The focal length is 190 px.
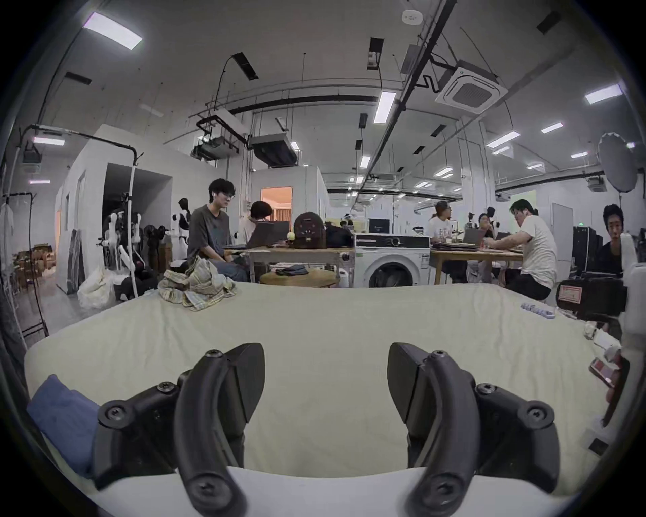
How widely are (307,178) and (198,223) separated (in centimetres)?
521.6

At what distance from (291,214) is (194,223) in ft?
16.21

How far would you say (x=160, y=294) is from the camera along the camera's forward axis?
2.078 feet

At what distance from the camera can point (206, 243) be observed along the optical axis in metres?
1.41

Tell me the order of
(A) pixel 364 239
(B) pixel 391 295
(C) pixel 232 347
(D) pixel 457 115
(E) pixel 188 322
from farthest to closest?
(D) pixel 457 115 → (A) pixel 364 239 → (B) pixel 391 295 → (E) pixel 188 322 → (C) pixel 232 347

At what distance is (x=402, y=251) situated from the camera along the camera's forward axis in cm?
130.8

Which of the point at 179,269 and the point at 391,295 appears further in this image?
the point at 179,269

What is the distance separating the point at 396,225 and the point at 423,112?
4.51m

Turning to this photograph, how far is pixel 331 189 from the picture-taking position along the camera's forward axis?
24.652 ft

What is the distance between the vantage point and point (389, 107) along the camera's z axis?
2.88 meters

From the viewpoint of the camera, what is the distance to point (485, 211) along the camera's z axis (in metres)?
4.71

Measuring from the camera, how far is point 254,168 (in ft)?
19.78

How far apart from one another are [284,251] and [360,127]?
670.6 cm

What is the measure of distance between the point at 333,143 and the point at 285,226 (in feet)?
21.01

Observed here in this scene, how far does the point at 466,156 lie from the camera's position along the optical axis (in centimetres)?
476.8

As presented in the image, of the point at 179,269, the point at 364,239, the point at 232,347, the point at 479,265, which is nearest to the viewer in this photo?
the point at 232,347

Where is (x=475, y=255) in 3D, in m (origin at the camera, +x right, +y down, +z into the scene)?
(1.228, -0.025, 1.231)

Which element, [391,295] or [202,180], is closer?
[391,295]

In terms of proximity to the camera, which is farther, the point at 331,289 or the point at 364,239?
the point at 364,239

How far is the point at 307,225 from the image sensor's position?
52.63 inches

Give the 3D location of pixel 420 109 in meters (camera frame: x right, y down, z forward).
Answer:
(3.219, -4.989, 4.552)

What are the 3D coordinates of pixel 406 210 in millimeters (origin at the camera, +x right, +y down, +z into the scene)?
(3403, -1984, 7205)

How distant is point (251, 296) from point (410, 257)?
43.29 inches
